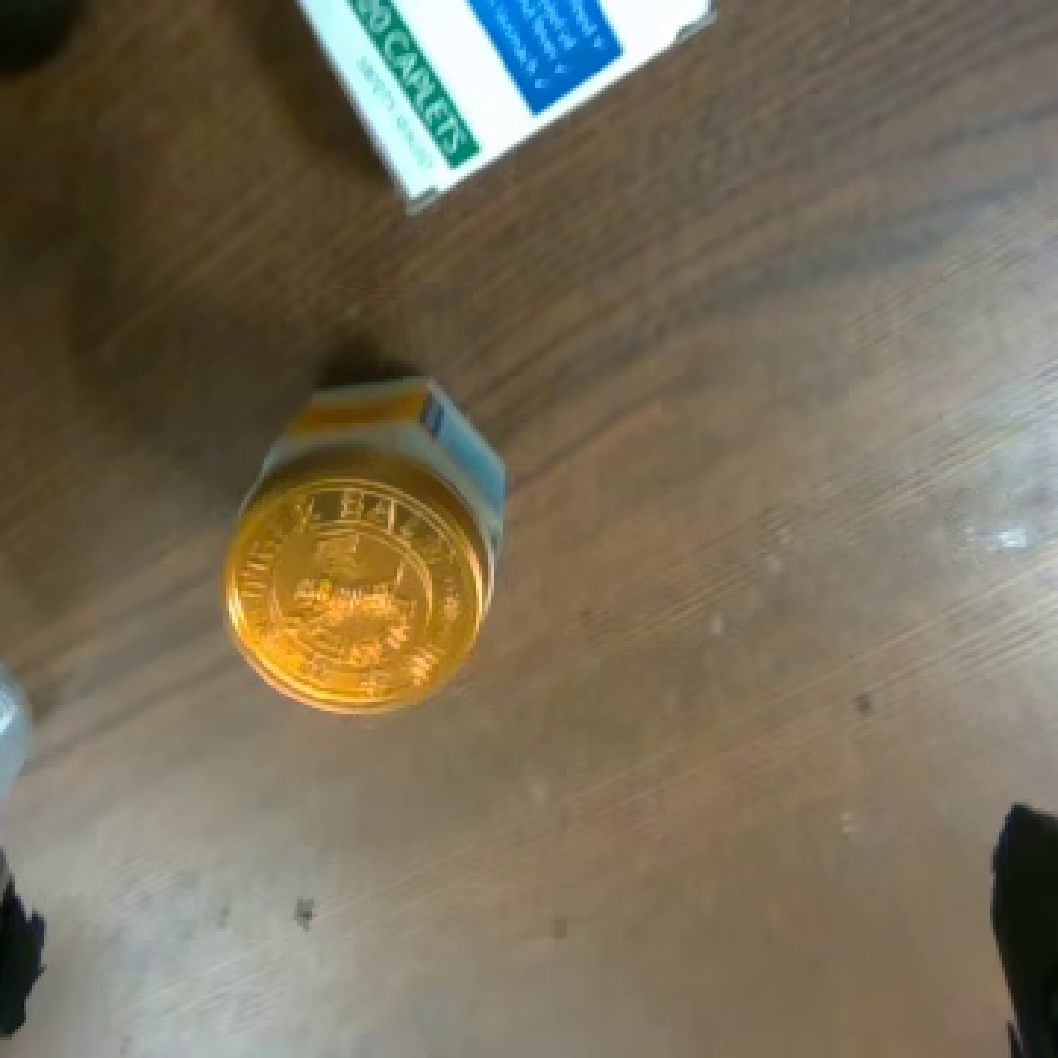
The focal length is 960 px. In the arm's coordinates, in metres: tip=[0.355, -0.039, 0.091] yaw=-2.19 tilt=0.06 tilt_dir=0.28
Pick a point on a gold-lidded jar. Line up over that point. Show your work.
Gold-lidded jar: at (371, 518)
Where the gripper would land: (482, 636)
Gap right in the image ~ -0.016 m
Gap up in the image ~ 0.018 m
Image right, in the arm's axes = (cos(yaw), sin(yaw)) = (cos(-2.19), sin(-2.19)) = (-0.580, -0.814)
Image up, in the arm's axes = (-sin(yaw), cos(yaw)) = (0.814, -0.580)
Move = gap right * image right + gap up * image up = -0.016 * (-0.580, -0.814) + 0.018 * (0.814, -0.580) = (0.024, 0.003) m
Goal = tip + move = (0.355, -0.039) + (0.024, 0.003) = (0.379, -0.036) m
Length of the move = sqrt(0.024**2 + 0.003**2) = 0.024 m
Lined up before moving (within 0.02 m)? 0.024 >= 0.02, so no
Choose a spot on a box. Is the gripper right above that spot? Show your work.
Box: at (462, 72)
Where the gripper would land: (482, 636)
Gap right in the image ~ -0.004 m
Gap up in the image ~ 0.077 m
Image right, in the arm's axes = (cos(yaw), sin(yaw)) = (cos(-2.19), sin(-2.19)) = (-0.580, -0.814)
Image up, in the arm's axes = (-sin(yaw), cos(yaw)) = (0.814, -0.580)
Move = gap right * image right + gap up * image up = -0.004 * (-0.580, -0.814) + 0.077 * (0.814, -0.580) = (0.065, -0.041) m
Goal = tip + move = (0.355, -0.039) + (0.065, -0.041) = (0.420, -0.080) m
Length of the move = sqrt(0.065**2 + (-0.041)**2) = 0.077 m
Lined up (within 0.02 m)? 0.077 >= 0.02, so no
